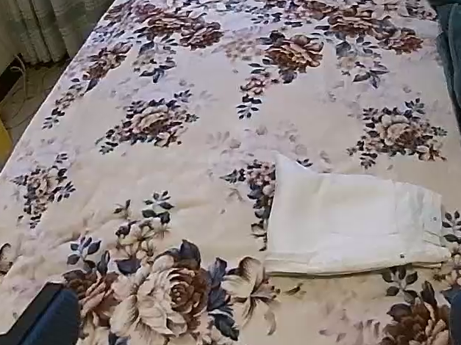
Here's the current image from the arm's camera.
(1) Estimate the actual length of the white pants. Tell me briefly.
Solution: 0.315 m end to end.
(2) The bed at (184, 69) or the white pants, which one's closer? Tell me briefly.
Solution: Looks like the white pants.
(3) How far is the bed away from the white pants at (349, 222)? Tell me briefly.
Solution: About 0.647 m apart.
